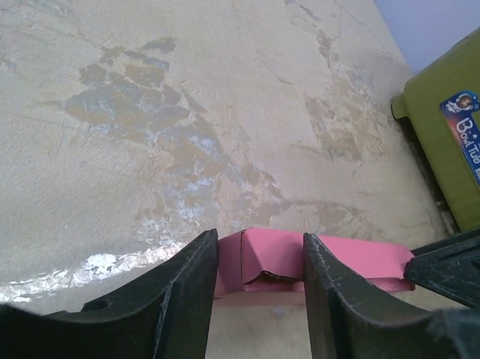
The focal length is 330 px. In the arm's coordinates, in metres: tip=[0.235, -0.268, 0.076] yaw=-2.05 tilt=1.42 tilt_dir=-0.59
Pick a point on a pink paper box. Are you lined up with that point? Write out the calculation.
Pink paper box: pixel (260, 261)
Spot straight below the gripper: (260, 242)
Offset right in the picture: about -0.005 m
Offset up in the picture: about -0.012 m
Picture right, in the arm's axes = (cos(yaw), sin(yaw)) = (cos(-2.05), sin(-2.05)) = (-0.461, -0.887)
Picture up, in the arm's axes = (-sin(yaw), cos(yaw)) = (0.887, -0.461)
Move = offset right * picture right + offset up * picture up = -0.005 * (-0.461, -0.887) + (-0.012) * (0.887, -0.461) = (-0.008, 0.010) m
New position = tip + move = (0.235, -0.268) + (-0.008, 0.010) = (0.227, -0.258) m
Distance to move = sqrt((-0.008)^2 + 0.010^2) = 0.013 m
Lined up (within 0.02 m)? 0.013 < 0.02, so yes
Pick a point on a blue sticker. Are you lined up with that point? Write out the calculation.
Blue sticker: pixel (458, 108)
Spot straight below the gripper: (260, 242)
Offset right in the picture: about 0.294 m
Offset up in the picture: about 0.247 m
Picture right, in the arm's axes = (cos(yaw), sin(yaw)) = (cos(-2.05), sin(-2.05)) = (-0.461, -0.887)
Picture up, in the arm's axes = (-sin(yaw), cos(yaw)) = (0.887, -0.461)
Move = offset right * picture right + offset up * picture up = 0.294 * (-0.461, -0.887) + 0.247 * (0.887, -0.461) = (0.084, -0.375) m
New position = tip + move = (0.235, -0.268) + (0.084, -0.375) = (0.319, -0.643) m
Distance to move = sqrt(0.084^2 + (-0.375)^2) = 0.384 m
Lined up (within 0.02 m)? 0.384 >= 0.02, so no
